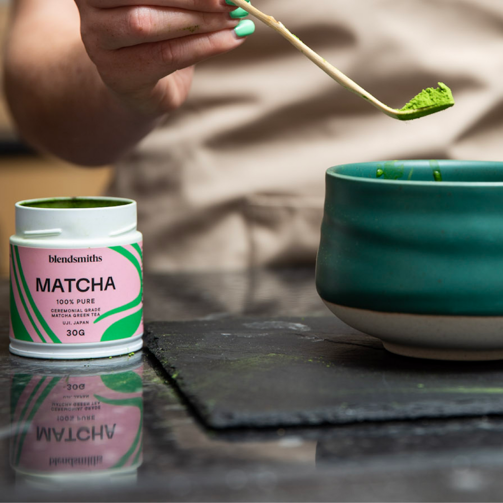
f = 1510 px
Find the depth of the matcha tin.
64.3 centimeters.
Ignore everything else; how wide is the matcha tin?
5.6 centimeters.
